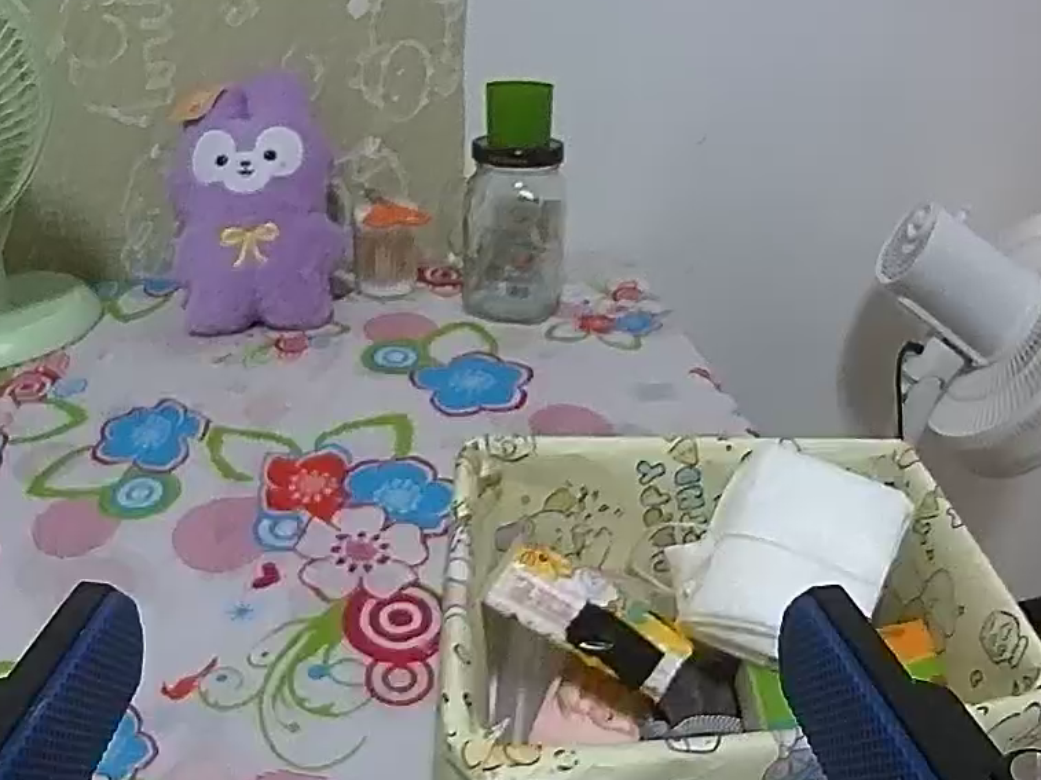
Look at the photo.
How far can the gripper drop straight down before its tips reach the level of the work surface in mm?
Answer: I'd estimate 190 mm.
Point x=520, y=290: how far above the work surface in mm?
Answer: It's 27 mm up.
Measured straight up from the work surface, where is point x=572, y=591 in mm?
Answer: It's 85 mm up.
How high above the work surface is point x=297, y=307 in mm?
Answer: It's 18 mm up.
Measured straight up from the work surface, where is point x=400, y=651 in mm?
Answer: It's 0 mm up.
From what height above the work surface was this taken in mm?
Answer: It's 281 mm up.
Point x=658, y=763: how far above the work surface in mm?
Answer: Its height is 99 mm.
